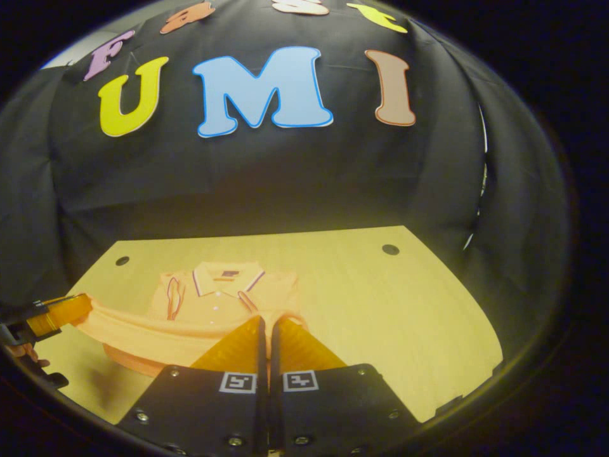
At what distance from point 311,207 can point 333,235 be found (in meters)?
0.121

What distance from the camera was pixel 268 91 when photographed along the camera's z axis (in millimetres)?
397

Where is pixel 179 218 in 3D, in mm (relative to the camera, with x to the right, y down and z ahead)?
(-387, -38, 544)

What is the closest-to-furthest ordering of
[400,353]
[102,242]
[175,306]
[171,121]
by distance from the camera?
[400,353], [175,306], [171,121], [102,242]

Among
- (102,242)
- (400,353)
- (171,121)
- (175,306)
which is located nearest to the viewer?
(400,353)

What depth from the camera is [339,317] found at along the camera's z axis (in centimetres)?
35.3

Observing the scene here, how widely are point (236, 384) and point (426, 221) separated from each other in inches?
29.76

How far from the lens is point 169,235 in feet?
1.873

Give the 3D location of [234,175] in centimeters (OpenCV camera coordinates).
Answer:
(-18.4, -16.4, 50.6)

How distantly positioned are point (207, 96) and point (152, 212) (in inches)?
17.37

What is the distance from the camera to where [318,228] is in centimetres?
64.5

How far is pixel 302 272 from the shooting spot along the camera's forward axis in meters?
0.469

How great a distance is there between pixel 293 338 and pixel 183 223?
591 millimetres

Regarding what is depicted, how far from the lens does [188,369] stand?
5.5 cm

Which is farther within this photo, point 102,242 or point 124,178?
point 102,242

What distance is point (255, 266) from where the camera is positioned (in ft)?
1.528

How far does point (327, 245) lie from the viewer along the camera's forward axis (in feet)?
1.887

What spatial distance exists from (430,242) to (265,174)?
635 mm

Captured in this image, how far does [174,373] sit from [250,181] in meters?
0.529

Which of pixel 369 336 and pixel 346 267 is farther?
pixel 346 267

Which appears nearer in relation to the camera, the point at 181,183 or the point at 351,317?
the point at 351,317

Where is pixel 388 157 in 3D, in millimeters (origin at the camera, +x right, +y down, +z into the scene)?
(260, -236, 538)

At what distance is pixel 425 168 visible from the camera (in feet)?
1.845
